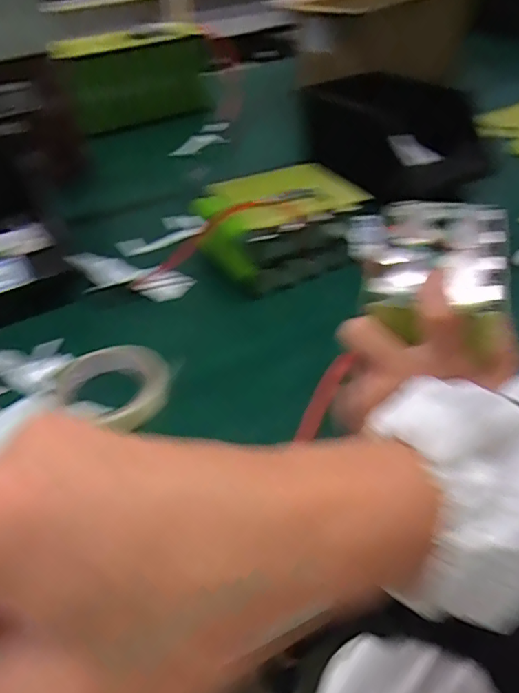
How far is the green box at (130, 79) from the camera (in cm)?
100.6
